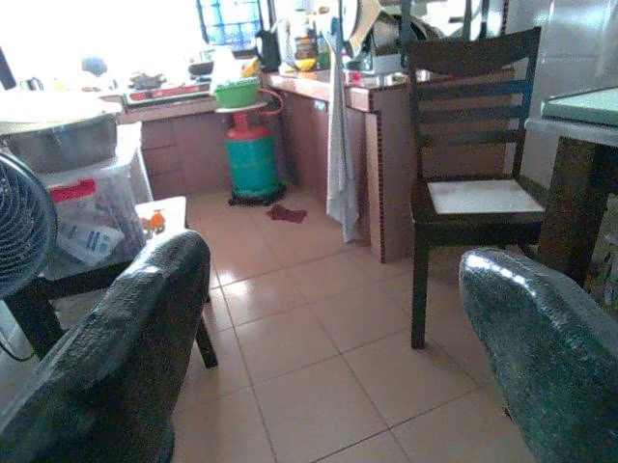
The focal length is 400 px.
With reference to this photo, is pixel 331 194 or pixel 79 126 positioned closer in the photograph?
pixel 79 126

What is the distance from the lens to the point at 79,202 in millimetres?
843

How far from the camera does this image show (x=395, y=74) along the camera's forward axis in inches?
51.06

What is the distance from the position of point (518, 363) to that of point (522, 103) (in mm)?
1304

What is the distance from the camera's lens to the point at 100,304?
0.07 m

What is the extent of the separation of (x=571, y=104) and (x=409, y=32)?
0.76 metres

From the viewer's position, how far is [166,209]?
3.840ft

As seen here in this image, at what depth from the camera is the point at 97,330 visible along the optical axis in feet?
0.20

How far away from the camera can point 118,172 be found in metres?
0.85

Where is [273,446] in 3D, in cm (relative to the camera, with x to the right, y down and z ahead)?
(-9.2, 50.3, 90.4)

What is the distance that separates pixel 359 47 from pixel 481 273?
4.287 ft

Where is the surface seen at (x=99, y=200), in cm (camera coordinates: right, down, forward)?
(-46.9, -6.4, 85.6)

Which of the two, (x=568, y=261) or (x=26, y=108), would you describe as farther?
(x=26, y=108)

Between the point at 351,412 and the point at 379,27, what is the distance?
43.76 inches

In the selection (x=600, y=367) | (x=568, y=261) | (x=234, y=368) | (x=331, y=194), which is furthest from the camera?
(x=331, y=194)

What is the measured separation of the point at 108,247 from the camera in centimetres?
89.6

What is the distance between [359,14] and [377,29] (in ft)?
0.22

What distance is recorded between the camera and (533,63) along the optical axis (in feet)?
3.76

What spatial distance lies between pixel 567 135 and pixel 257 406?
2.948ft

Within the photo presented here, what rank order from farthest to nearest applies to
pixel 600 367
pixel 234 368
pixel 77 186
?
pixel 234 368
pixel 77 186
pixel 600 367

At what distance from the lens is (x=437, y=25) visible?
59.01 inches

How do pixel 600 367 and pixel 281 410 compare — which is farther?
pixel 281 410

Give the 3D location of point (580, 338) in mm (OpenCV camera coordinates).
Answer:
(43, 17, 62)
